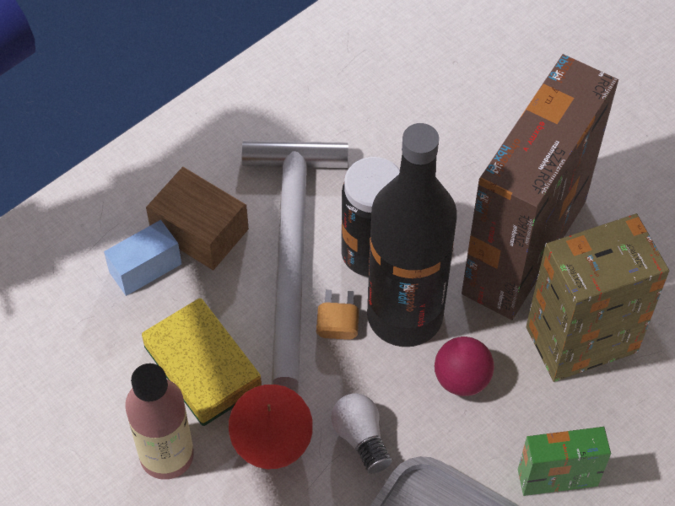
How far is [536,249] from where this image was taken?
1.41 metres

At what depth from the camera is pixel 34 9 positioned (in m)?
2.59

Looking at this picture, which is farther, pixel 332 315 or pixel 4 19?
pixel 332 315

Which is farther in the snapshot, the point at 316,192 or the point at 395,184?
the point at 316,192

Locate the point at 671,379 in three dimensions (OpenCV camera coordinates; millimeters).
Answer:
(323, 122, 1449)

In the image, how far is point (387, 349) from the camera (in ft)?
4.81

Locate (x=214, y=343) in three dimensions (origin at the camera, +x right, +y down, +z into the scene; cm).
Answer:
(-11.8, 8.7, 143.6)

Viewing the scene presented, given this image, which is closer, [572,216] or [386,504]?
[386,504]

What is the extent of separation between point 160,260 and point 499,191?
36.4 centimetres

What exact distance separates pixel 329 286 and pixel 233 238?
109 mm

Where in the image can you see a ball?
[464, 366]

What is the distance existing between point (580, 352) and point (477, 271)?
12.5 centimetres

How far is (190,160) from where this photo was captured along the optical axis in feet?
5.18

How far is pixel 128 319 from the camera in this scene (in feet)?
4.86

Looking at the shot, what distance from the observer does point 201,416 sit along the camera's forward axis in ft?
4.60

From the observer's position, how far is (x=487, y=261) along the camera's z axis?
55.84 inches

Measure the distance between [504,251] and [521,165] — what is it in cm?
10.0

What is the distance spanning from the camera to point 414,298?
138.2 cm
